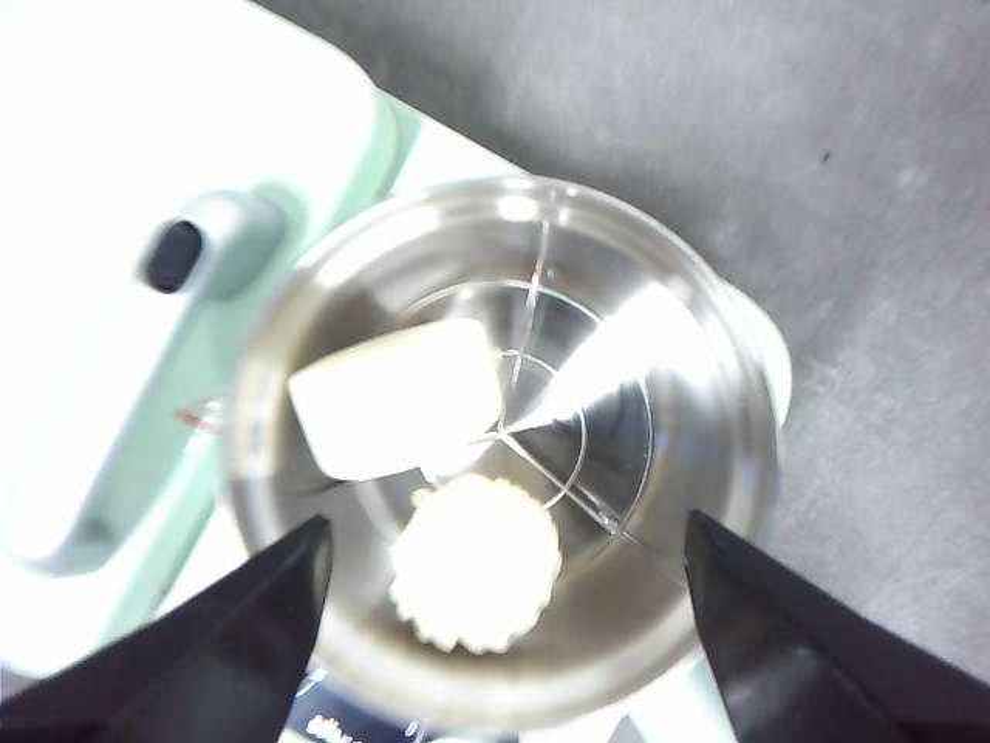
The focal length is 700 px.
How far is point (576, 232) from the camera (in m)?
0.201
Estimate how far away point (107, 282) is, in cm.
23.8
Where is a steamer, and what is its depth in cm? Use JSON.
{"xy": [679, 310], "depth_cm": 18.8}
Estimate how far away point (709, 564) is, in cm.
10.7
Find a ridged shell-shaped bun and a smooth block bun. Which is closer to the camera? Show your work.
Ridged shell-shaped bun: pixel (472, 562), depth ≈ 21.7 cm
Smooth block bun: pixel (396, 397), depth ≈ 19.7 cm
Comparison: 19.7 < 21.7
Closer: smooth block bun
